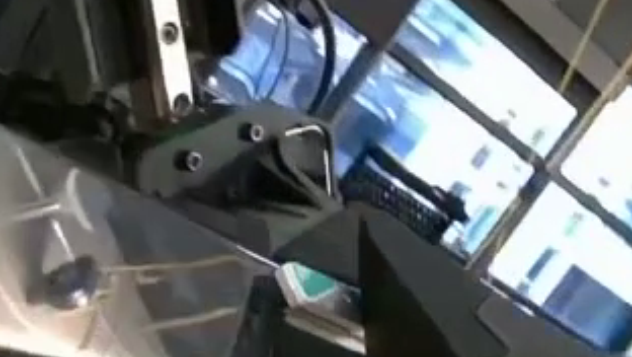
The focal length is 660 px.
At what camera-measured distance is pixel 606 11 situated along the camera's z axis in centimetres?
335.5

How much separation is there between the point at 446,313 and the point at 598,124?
373.9 cm

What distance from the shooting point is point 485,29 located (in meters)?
3.209

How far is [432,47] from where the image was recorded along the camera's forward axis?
124.25 inches

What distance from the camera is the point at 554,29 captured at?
3.297 meters

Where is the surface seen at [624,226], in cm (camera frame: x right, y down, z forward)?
(163.1, 24.5, 369.9)

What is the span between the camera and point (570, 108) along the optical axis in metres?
3.439

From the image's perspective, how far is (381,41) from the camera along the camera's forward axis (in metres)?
3.044

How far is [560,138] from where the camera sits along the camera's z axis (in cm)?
346.2

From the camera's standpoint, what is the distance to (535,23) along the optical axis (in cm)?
326.2

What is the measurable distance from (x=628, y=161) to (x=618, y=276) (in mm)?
629

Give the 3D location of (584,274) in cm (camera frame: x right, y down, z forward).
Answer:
(140.7, 50.1, 367.6)

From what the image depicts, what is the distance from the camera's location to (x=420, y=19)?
3.106 m

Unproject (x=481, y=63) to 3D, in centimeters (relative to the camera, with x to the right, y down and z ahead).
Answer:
(78.8, -55.9, 324.3)

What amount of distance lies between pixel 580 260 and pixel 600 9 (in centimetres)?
130.2
